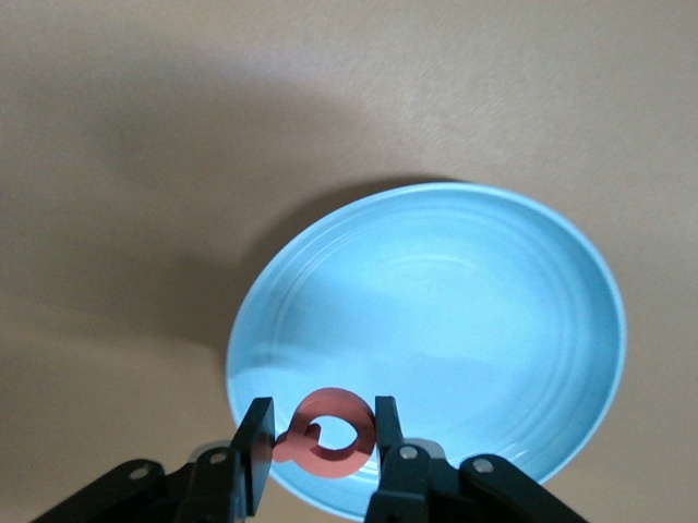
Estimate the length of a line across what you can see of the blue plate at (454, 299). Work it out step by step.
Actual size ≈ 18.4 cm
Edge pixels: (253, 286), (624, 354)
Apparent size = √((624 - 253)² + (354 - 286)²) = 377 px
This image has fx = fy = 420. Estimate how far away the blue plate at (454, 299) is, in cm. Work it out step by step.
Depth = focal length · actual size / apparent size = 420 · 18.4 / 377 = 20.5 cm
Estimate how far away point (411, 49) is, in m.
0.18
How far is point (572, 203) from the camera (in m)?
0.21
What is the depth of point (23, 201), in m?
0.19
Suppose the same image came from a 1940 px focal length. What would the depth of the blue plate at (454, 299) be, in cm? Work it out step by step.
Depth = focal length · actual size / apparent size = 1940 · 18.4 / 377 = 94.7 cm
